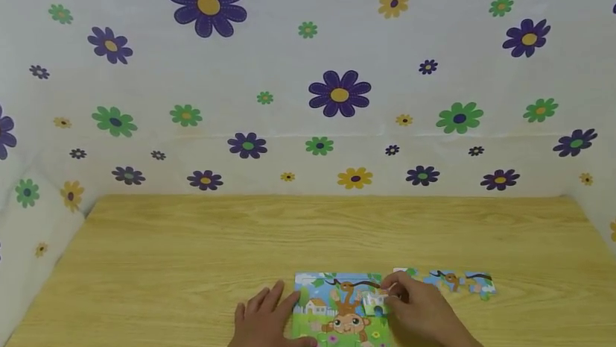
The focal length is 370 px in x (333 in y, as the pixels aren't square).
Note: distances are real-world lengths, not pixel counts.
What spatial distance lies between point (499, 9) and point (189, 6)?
0.409 metres

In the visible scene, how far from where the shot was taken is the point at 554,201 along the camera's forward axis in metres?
0.721

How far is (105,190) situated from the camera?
772mm

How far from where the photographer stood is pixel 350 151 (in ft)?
2.227

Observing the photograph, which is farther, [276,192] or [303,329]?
[276,192]

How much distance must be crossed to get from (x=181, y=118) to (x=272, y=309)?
1.229 feet

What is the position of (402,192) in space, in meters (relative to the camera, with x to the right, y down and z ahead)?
(0.195, 0.044, 0.749)

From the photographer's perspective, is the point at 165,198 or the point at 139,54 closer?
the point at 139,54

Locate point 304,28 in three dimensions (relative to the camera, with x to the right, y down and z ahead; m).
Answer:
(-0.004, -0.222, 0.503)

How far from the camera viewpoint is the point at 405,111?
1.985 feet

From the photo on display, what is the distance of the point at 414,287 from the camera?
1.685 ft

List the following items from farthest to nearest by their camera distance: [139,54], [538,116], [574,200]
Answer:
[574,200] > [538,116] > [139,54]

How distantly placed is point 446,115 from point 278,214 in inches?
14.95

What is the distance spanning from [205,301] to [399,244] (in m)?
0.356

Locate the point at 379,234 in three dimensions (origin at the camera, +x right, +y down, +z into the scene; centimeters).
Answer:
(13.7, 12.8, 69.7)

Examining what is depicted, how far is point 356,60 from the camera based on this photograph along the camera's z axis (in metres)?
0.541

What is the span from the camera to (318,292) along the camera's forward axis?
1.998 feet

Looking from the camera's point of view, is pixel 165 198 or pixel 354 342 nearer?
pixel 354 342

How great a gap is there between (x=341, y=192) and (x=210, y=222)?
274mm

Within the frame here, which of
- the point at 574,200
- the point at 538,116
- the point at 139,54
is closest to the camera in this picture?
the point at 139,54

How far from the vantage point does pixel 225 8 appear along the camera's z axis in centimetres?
48.3

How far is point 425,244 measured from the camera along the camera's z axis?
0.668 metres

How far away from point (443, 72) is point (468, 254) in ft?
1.152
